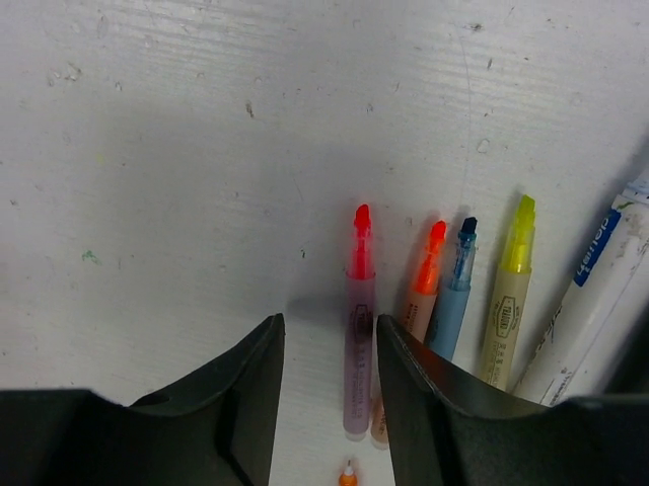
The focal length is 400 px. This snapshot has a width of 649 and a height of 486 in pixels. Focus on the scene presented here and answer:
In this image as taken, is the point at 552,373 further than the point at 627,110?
Yes

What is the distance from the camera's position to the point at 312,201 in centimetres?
14.1

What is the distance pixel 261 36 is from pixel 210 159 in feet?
0.141

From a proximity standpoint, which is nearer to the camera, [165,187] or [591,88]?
[591,88]

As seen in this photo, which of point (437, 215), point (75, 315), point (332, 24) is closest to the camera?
point (332, 24)

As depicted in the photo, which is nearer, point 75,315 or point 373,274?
point 373,274

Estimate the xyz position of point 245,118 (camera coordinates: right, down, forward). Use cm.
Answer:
(-2.9, -4.3, 13.1)

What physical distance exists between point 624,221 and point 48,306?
22.0 cm

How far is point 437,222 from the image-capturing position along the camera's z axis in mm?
136

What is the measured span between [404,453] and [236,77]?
0.389 ft

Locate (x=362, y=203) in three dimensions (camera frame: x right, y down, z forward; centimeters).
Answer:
(1.0, -1.6, 13.9)

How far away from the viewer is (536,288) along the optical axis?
0.479ft

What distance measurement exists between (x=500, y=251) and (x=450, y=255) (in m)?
0.018

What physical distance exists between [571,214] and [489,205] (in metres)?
0.028

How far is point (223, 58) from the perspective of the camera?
0.124 metres

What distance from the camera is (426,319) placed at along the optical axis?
0.485 feet

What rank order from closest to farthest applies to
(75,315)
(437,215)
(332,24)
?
(332,24) → (437,215) → (75,315)

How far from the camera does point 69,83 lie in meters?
0.131

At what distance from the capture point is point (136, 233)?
0.151m

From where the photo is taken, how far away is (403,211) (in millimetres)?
139

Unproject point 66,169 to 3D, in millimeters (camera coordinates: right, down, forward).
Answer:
(-97, -29, 143)

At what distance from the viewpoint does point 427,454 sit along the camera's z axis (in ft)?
0.235

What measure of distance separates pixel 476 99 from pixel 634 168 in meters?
0.057
